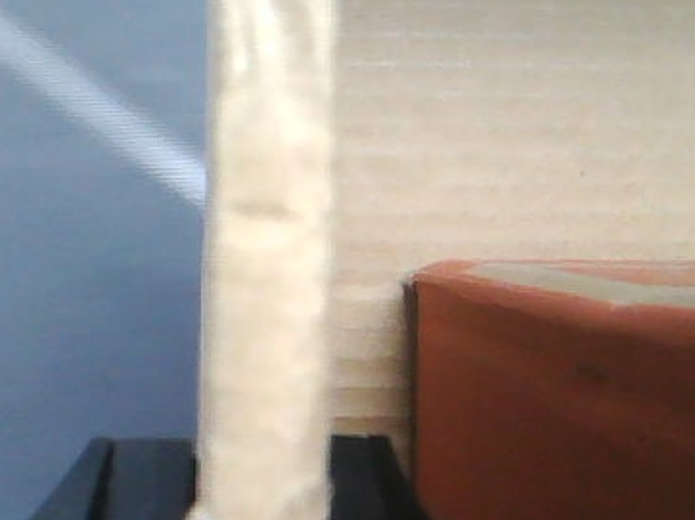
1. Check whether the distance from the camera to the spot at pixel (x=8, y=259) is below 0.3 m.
No
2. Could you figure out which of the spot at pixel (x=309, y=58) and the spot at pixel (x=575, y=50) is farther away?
The spot at pixel (x=575, y=50)
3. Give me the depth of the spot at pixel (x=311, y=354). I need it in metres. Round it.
0.08 m
